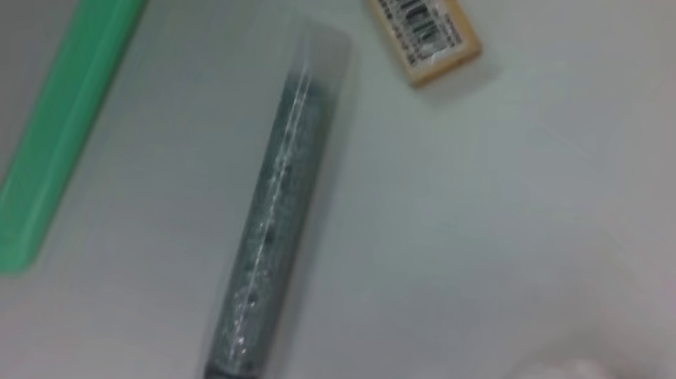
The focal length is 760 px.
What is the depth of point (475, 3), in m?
0.219
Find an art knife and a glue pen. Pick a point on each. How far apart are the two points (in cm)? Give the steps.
Art knife: at (58, 116), depth ≈ 21.7 cm
Glue pen: at (267, 237), depth ≈ 20.1 cm
Difference in the image plane ≈ 6.9 cm
Depth difference = 21.7 - 20.1 = 1.6 cm
Total distance = √(difference in the image plane² + depth difference²) = √(6.9² + 1.6²) = 7.1 cm
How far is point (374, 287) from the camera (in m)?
0.207
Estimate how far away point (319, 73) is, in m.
0.218
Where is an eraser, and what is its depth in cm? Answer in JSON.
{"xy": [426, 20], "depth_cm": 21.0}
